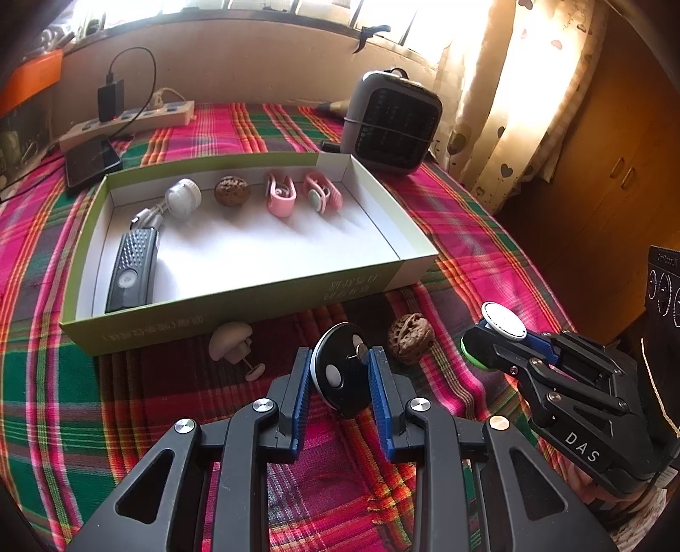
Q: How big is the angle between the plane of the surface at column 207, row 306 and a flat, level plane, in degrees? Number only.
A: 88
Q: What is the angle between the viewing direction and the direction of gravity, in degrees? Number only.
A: 44
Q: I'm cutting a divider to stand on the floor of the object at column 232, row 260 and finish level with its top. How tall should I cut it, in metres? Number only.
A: 0.036
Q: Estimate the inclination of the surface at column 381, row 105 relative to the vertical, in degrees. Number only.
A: 6
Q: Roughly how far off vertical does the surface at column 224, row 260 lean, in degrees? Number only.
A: 90
